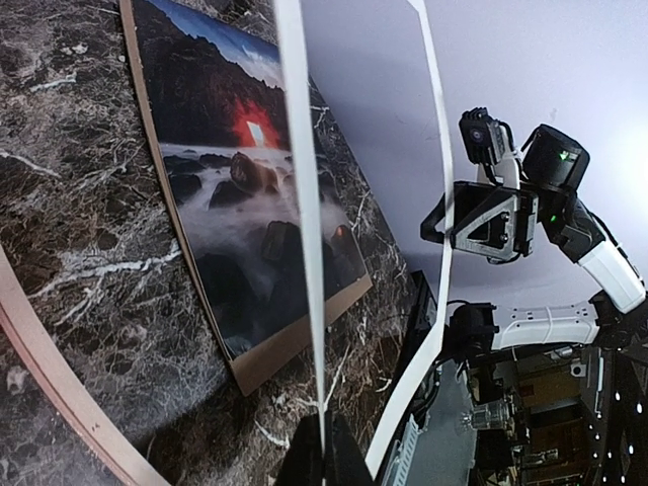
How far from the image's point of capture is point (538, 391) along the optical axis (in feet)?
13.231

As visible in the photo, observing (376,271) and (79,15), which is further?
(376,271)

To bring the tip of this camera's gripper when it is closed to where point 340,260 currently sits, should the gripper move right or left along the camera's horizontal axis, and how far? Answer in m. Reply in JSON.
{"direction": "right", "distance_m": 0.031}

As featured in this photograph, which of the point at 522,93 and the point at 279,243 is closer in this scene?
the point at 279,243

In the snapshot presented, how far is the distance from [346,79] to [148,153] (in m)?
0.503

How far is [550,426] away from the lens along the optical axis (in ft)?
13.680

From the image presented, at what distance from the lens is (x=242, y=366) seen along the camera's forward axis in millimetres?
272

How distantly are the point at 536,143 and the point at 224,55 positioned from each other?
383mm

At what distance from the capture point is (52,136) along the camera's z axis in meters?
0.187

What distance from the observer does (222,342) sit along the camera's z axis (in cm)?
26.1

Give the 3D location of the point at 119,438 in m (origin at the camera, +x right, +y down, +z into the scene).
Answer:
(-0.120, 0.119, 0.167)

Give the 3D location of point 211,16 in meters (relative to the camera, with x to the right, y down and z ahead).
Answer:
(-0.142, -0.310, 0.389)

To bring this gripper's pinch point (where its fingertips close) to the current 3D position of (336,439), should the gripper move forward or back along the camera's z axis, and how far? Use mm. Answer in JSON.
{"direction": "back", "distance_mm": 17}

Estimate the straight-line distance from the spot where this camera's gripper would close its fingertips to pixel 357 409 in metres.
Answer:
0.342

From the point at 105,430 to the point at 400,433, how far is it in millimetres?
427

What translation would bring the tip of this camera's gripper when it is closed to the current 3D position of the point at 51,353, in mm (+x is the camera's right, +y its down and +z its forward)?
(-151, 7, 57)

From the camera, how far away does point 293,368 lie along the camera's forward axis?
0.328 meters

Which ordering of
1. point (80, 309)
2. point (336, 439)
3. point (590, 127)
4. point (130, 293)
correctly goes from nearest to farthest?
point (336, 439) < point (80, 309) < point (130, 293) < point (590, 127)

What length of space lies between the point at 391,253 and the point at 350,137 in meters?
0.251

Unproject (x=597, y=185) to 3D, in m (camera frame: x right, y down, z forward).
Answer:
(0.567, -0.118, 0.530)

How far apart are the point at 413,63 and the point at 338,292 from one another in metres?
0.464

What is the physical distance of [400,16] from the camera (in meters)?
0.555

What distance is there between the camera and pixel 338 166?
0.564 meters

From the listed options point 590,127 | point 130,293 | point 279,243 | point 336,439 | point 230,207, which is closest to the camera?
point 336,439

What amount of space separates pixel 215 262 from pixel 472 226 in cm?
22.3

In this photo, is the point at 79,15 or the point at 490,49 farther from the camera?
the point at 490,49

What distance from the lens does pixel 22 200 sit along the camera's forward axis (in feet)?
0.532
